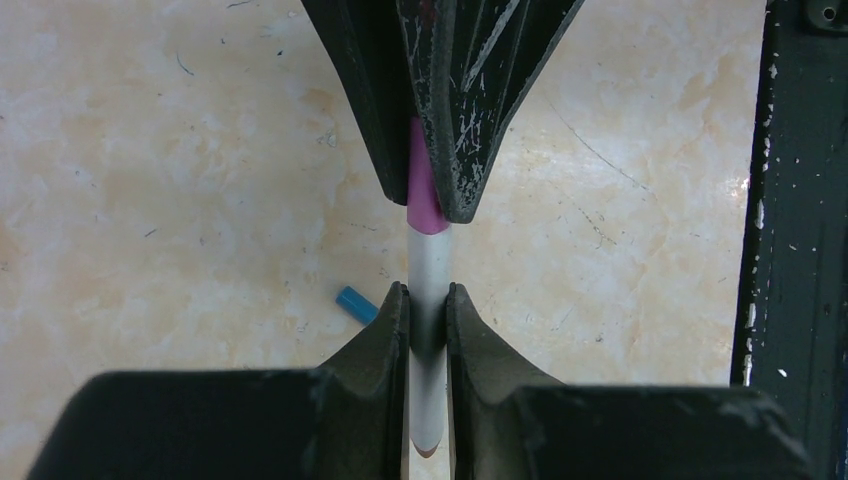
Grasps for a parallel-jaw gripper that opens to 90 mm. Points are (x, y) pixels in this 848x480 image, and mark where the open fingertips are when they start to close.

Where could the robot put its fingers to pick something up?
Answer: [[327, 280], [377, 322]]

